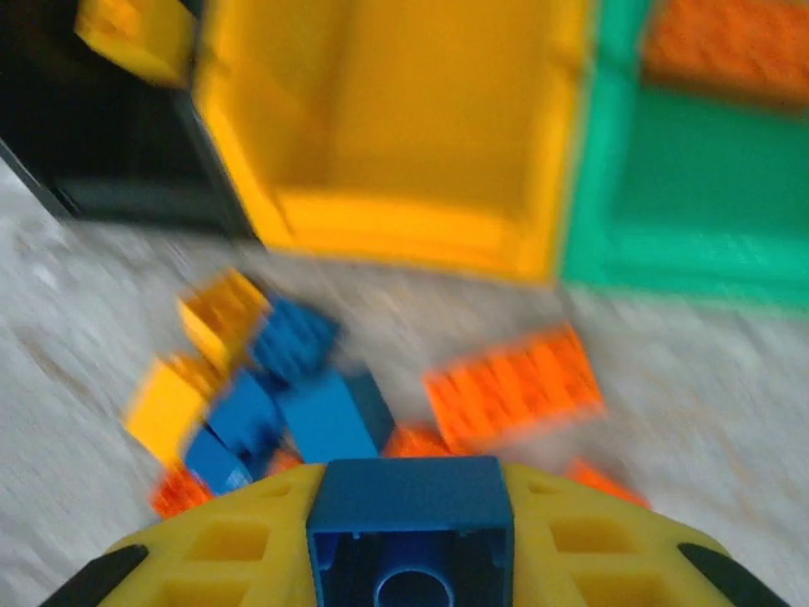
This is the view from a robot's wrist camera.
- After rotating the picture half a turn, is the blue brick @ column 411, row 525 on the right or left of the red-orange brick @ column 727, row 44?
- right
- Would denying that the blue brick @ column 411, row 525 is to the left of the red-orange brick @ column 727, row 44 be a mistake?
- yes
